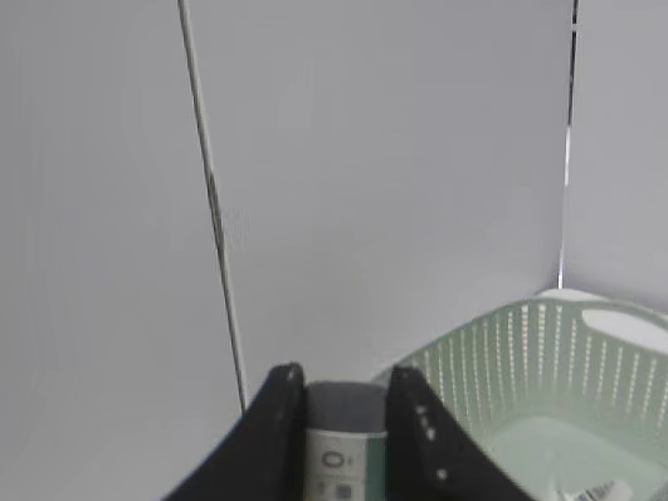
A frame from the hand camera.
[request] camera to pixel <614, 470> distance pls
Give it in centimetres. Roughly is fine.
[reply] Somewhere near 40 cm.
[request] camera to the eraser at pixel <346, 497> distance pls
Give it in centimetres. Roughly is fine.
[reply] Somewhere near 10 cm.
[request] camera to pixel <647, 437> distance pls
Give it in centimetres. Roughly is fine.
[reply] Somewhere near 40 cm.
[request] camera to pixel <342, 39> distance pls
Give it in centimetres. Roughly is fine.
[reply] Somewhere near 37 cm.
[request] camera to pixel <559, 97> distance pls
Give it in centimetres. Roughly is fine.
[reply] Somewhere near 56 cm.
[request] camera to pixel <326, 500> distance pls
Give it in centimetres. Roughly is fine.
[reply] Somewhere near 10 cm.
